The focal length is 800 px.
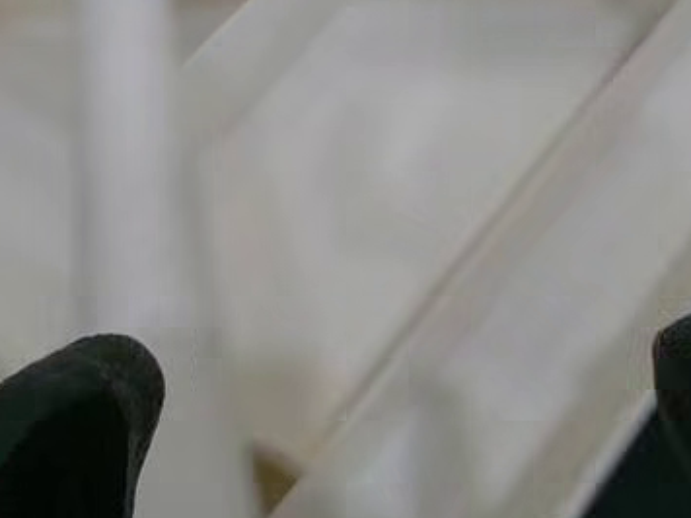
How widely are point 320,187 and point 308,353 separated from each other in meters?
0.06

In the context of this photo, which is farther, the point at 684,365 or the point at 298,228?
the point at 298,228

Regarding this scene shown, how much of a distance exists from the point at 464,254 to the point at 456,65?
0.07m

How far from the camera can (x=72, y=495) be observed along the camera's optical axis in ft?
0.25

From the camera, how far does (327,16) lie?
10.86 inches

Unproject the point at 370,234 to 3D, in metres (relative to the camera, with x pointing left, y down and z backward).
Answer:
(-0.007, -0.007, -0.236)

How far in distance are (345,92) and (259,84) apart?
29mm

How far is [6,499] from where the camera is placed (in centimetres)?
6.6

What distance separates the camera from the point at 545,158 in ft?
0.78

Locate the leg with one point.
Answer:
[123, 185]

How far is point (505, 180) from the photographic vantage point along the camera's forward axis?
237 millimetres

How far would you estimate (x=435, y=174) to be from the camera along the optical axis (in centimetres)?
24.3

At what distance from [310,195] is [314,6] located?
0.248 feet

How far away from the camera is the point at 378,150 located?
0.25m

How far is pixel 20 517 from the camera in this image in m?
0.07

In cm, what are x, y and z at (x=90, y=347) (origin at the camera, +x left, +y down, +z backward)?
(3.0, 1.0, -9.2)
